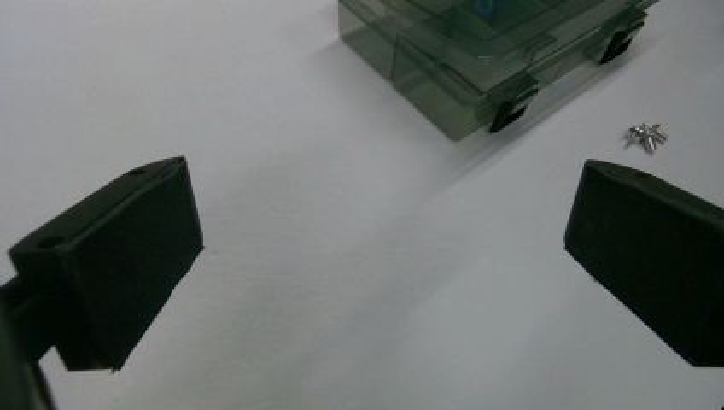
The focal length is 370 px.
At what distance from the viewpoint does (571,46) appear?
22.4 centimetres

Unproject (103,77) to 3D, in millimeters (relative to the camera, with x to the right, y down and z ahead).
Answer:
(-172, -85, 244)

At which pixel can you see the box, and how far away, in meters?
[477,52], 0.181 meters

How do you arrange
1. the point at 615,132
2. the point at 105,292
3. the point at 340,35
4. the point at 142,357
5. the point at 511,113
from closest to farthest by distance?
the point at 105,292
the point at 142,357
the point at 511,113
the point at 615,132
the point at 340,35

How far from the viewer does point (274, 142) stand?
0.224 m

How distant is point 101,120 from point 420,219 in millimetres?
202

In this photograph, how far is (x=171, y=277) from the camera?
0.260 ft

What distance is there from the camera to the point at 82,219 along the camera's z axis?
6.1 centimetres

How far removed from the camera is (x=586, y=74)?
26.9 cm

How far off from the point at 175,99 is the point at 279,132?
7.3 cm

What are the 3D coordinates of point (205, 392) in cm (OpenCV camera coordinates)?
(-6.6, 7.8, 15.4)

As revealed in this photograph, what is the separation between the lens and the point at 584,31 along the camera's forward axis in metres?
0.222

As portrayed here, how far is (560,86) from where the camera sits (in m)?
0.261

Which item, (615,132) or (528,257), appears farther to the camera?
(615,132)

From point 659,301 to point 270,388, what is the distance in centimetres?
14.2

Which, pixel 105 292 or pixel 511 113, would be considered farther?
pixel 511 113

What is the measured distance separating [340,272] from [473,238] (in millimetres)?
73

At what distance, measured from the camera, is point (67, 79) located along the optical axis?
24.0 cm
